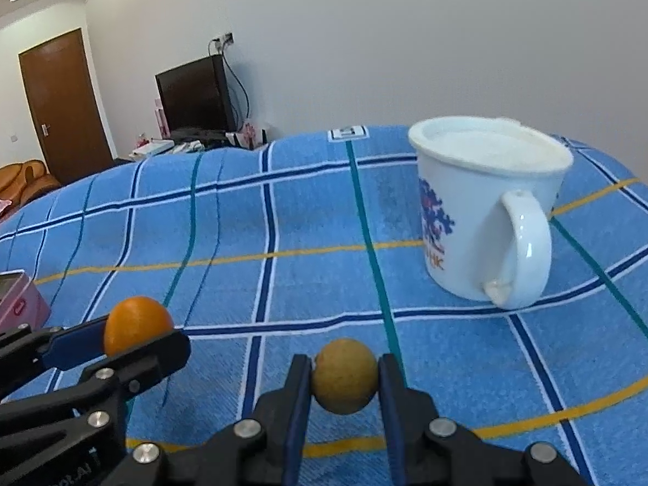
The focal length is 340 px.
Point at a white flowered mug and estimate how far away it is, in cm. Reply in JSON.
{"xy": [489, 176], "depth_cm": 14.3}
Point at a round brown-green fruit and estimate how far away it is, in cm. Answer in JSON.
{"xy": [346, 371], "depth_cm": 11.1}
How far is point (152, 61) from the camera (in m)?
1.88
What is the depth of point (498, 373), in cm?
15.7
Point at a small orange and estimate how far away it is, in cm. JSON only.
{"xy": [139, 319], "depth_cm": 13.1}
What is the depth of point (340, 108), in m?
1.28
